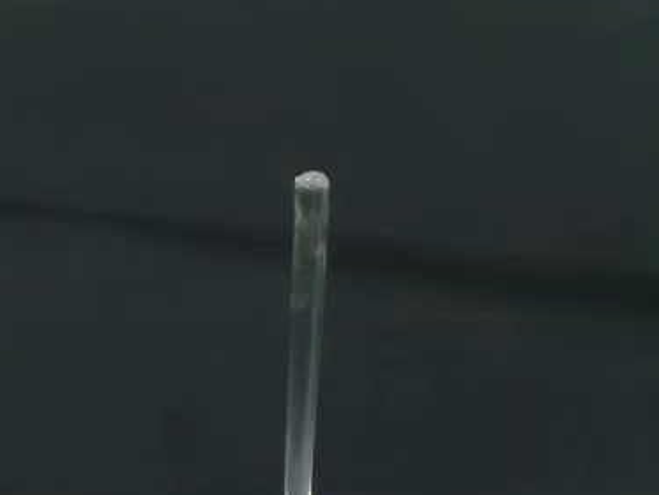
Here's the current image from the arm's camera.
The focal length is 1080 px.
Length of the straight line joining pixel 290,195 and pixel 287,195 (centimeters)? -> Around 0.2cm.
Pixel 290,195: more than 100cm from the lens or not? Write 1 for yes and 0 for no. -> 0
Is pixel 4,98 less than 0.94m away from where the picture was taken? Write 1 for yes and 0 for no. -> 1
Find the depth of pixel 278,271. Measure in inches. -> Around 21.7in.
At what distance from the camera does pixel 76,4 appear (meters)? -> Around 0.703m.
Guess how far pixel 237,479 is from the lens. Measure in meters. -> Around 0.473m.
